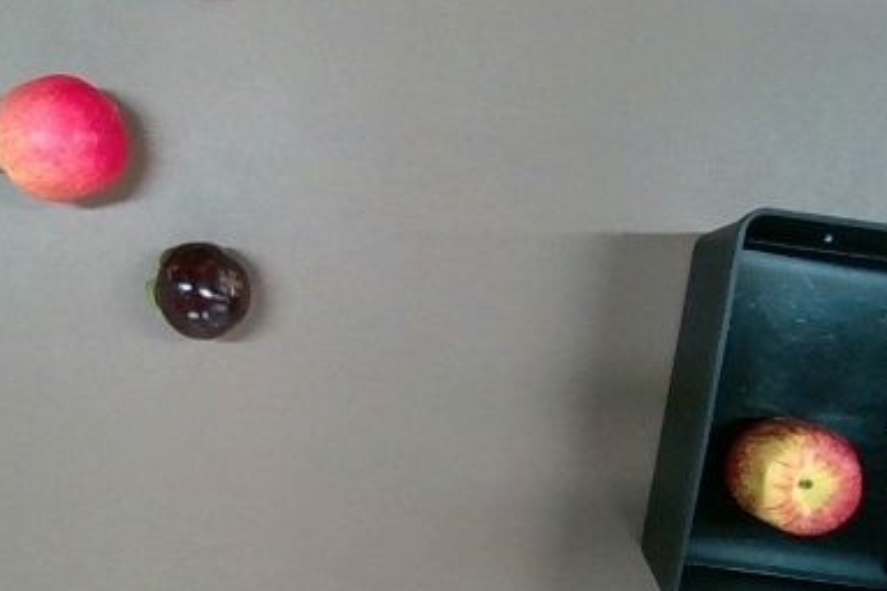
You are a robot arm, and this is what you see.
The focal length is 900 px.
For the round red fruit at (61, 137) to end up at the box at (691, 427), does it shift right or left?
right
Left or right: which way does the dark purple fruit at (202, 290) travel to reach the box at (691, 427) in this shot?
right
Estimate the width of the dark purple fruit at (202, 290): is it above 0.1 meters?
no
Considering only horizontal position, should the apple be moved right or left to be centred in the frame?
left
Using the dark purple fruit at (202, 290) as the anchor, which vertical direction in the image is the box at (691, 427)? Answer up or down.
down
which way does the round red fruit at (61, 137) move in the image to get to the dark purple fruit at (202, 290), up or down?
down
Image-space vertical direction of the round red fruit at (61, 137) relative to the apple: up or down?
up
